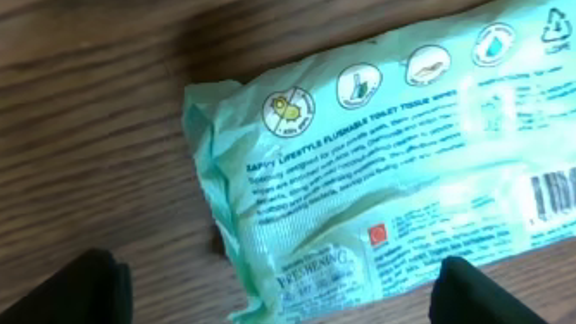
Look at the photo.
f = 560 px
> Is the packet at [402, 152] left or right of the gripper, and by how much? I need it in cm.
right 3.3 cm
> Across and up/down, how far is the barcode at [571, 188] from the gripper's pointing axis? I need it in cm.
right 8.4 cm, down 2.3 cm
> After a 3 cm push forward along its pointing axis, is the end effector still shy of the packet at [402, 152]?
yes
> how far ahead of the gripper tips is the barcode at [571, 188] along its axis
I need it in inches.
2.3 in
